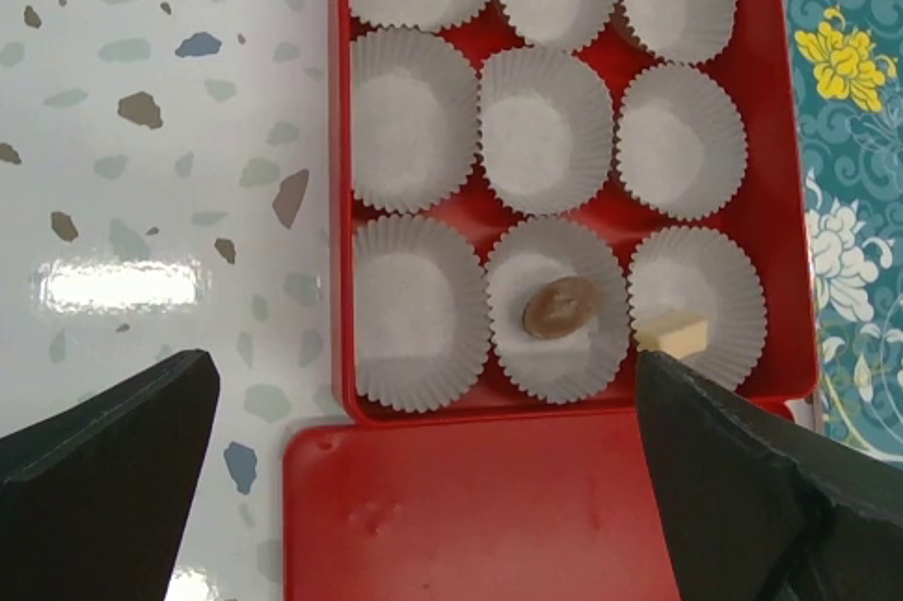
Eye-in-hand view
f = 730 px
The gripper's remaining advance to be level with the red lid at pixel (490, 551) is 33 millimeters.
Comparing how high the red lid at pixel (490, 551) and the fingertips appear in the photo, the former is lower.
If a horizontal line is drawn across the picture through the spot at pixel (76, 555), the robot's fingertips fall above it.
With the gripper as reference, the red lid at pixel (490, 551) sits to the right.
